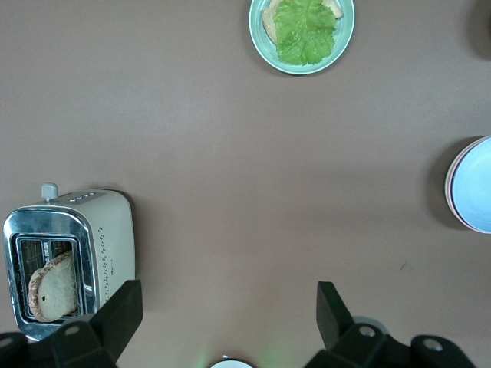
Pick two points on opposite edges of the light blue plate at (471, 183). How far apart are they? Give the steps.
Actual size ≈ 15.7 cm
Opposite edges: (471, 149), (471, 227)
Apparent size = 227 − 149 = 78 px
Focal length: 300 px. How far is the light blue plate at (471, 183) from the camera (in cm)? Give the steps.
Depth = focal length × actual size / apparent size = 300 × 15.7 / 78 = 60.4 cm
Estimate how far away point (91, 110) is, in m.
0.619
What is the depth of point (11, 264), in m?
0.489
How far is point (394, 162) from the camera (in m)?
0.618
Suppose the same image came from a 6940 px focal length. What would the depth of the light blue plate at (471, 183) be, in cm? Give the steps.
Depth = focal length × actual size / apparent size = 6940 × 15.7 / 78 = 1396.9 cm
